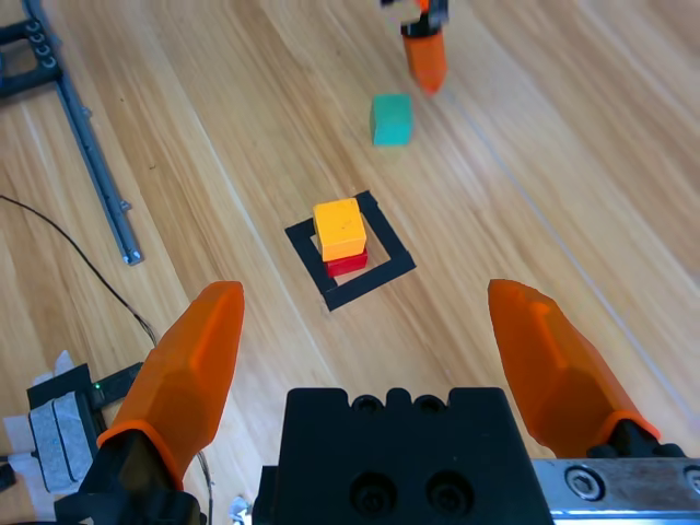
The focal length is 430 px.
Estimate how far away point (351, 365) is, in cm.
41.4
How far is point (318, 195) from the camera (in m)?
0.472
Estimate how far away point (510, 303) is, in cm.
12.9
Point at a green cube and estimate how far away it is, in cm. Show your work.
Pixel: (392, 119)
Opposite edges: (391, 94), (391, 146)
Apparent span = 146 − 94 = 52 px
Real span ≈ 5.5 cm
Depth = focal length × real span ÷ apparent span = 430 × 5.5 ÷ 52 = 45.5 cm
